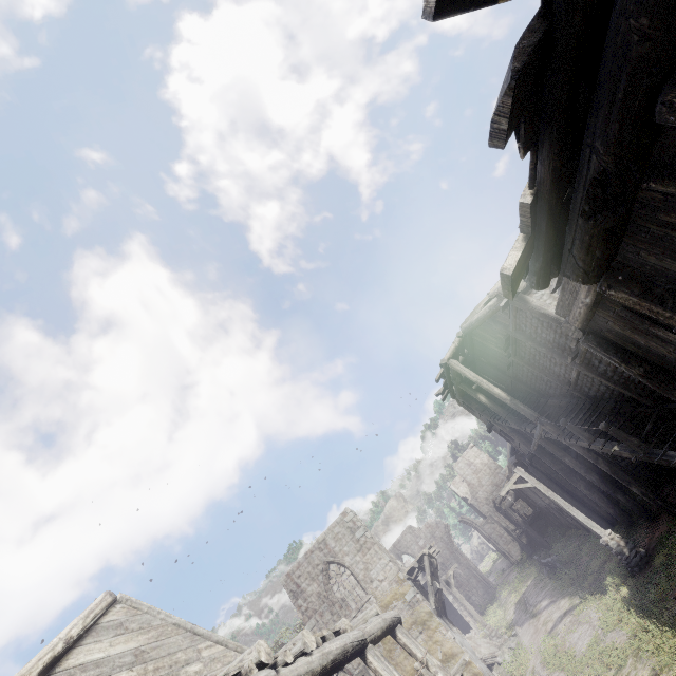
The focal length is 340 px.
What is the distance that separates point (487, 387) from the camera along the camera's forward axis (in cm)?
1722

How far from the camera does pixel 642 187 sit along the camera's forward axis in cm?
514

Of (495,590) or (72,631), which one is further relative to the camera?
(495,590)

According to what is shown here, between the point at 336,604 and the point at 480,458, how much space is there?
30005 mm

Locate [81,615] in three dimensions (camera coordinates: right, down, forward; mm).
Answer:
(-5586, 6047, 7371)

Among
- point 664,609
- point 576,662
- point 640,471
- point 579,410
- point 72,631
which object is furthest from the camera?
point 640,471

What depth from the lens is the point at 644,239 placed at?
5.83 meters

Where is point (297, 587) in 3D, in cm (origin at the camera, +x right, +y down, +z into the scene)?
(-252, 1550, 2097)

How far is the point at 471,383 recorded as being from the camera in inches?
953

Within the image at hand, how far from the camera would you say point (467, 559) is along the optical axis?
127 feet

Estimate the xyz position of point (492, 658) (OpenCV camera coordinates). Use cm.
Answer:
(893, 1851, 1952)

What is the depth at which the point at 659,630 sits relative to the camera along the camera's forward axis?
8.27 meters

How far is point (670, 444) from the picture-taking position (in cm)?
1043

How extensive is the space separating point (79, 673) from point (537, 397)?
20.0 meters

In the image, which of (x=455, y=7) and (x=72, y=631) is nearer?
(x=455, y=7)

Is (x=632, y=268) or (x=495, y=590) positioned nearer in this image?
(x=632, y=268)

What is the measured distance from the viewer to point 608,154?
118 inches

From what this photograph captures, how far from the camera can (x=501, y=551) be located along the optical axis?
37812 millimetres

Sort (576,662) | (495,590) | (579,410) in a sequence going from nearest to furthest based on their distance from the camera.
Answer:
(576,662) → (579,410) → (495,590)

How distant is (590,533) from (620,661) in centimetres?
1575

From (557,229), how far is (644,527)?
17469 millimetres

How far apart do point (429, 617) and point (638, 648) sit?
12380 mm

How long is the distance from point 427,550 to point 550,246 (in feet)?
70.6
